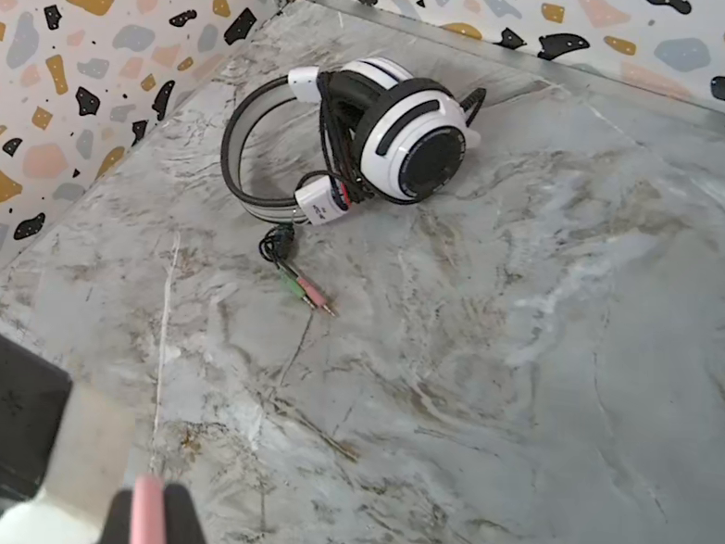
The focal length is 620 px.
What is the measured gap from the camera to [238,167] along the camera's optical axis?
645 millimetres

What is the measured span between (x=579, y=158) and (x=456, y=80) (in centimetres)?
14.5

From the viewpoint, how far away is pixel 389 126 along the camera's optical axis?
53.9 centimetres

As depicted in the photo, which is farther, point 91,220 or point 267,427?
point 91,220

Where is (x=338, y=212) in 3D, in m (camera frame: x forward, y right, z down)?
(0.592, -0.024, -0.051)

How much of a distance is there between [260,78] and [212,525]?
47.6cm

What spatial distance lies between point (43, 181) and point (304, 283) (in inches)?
15.83

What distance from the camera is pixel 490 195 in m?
0.602

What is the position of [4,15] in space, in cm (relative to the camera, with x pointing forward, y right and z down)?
(60.0, -39.5, -26.9)

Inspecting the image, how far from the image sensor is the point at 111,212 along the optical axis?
690 mm

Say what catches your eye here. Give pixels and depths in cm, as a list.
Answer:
- white-and-black headphones [383,141]: 54.2 cm

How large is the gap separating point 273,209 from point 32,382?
45.7 centimetres

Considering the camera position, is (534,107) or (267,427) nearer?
(267,427)

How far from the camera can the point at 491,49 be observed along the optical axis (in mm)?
721

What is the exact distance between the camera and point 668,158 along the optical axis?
1.938 feet

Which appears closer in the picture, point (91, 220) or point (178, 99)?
point (91, 220)

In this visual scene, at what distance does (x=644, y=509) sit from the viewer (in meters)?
0.468

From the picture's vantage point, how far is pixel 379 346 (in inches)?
21.56
